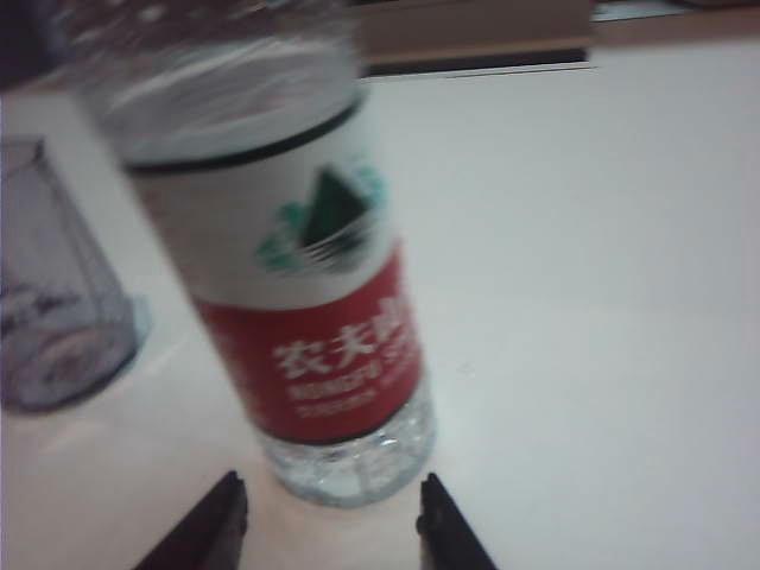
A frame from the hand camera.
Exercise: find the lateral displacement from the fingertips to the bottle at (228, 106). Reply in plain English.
Lining my fingers up with the bottle at (228, 106) takes a sideways move of 0.022m left.
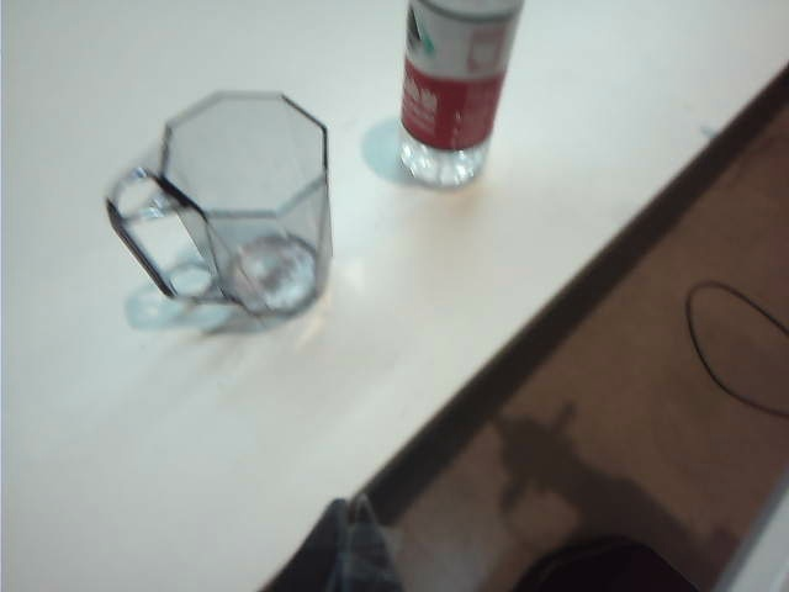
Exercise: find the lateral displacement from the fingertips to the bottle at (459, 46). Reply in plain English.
Lining my fingers up with the bottle at (459, 46) takes a sideways move of 0.036m right.
